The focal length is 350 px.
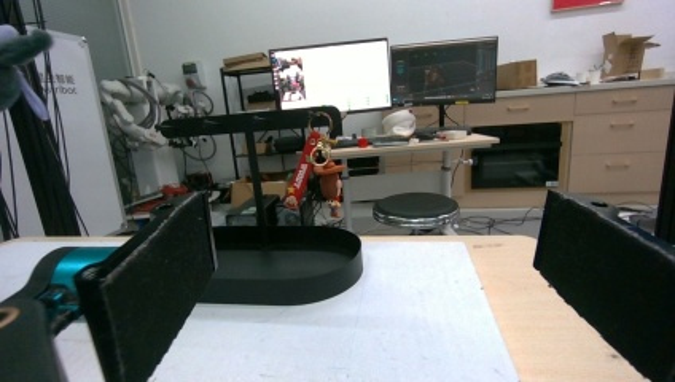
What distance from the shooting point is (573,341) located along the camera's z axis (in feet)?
0.951

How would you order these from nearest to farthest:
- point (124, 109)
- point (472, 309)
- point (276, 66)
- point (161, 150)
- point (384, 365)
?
point (384, 365) → point (472, 309) → point (276, 66) → point (124, 109) → point (161, 150)

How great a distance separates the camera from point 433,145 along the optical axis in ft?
5.008

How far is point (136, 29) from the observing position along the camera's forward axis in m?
3.366

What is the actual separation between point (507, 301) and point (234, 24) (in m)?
3.414

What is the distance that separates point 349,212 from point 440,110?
2.542 ft

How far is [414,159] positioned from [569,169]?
1.081 m

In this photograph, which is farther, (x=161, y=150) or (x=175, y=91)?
(x=175, y=91)

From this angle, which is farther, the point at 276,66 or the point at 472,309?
the point at 276,66

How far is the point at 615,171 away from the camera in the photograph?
7.605 ft

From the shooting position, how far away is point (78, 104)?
6.827 ft

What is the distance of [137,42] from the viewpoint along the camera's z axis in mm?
3388

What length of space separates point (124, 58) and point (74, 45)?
1437 mm

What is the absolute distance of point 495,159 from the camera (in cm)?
252.5

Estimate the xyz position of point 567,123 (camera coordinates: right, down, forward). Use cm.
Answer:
(155.5, -45.2, 232.8)

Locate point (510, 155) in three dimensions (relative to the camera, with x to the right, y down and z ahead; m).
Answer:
(1.247, -0.253, 2.497)

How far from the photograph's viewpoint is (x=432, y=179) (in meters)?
2.011
